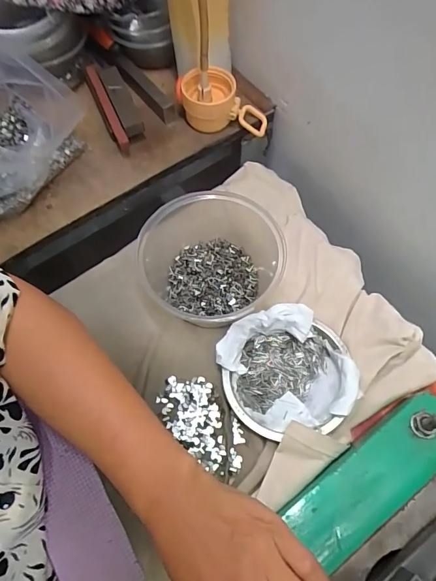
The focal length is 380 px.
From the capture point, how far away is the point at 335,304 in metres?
0.42

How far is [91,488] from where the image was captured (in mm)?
355

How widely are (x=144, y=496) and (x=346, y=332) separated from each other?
25.6 cm

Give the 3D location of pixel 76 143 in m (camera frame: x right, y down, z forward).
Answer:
(-0.172, -0.179, 0.467)

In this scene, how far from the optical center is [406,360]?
381mm

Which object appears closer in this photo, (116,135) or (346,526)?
(346,526)

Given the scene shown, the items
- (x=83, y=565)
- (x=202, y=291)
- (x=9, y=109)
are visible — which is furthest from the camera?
(x=9, y=109)

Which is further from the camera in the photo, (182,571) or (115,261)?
(115,261)

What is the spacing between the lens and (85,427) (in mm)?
275

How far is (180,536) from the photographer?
0.793ft

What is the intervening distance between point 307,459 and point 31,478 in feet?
0.76

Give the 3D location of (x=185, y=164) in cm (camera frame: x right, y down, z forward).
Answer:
(-4.1, -16.1, 49.0)

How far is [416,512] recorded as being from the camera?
287mm

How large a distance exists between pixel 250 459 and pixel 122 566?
0.458ft

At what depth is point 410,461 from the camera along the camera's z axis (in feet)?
1.03

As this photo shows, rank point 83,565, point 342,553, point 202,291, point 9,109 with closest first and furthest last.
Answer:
point 342,553 < point 83,565 < point 202,291 < point 9,109

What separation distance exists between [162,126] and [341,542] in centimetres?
47.8

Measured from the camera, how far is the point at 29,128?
442 mm

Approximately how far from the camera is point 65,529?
1.109ft

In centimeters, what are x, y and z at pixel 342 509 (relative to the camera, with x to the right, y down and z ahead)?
(9.7, 17.0, 29.9)

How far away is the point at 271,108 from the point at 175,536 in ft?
1.63

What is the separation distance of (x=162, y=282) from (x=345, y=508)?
0.28 m

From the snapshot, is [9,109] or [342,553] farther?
[9,109]
